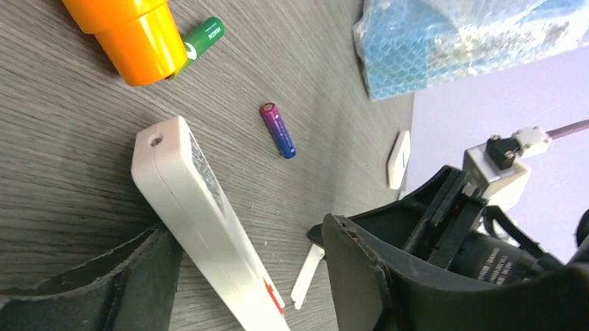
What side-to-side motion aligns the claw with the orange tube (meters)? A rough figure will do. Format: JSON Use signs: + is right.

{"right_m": -0.04}

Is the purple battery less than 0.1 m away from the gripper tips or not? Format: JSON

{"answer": true}

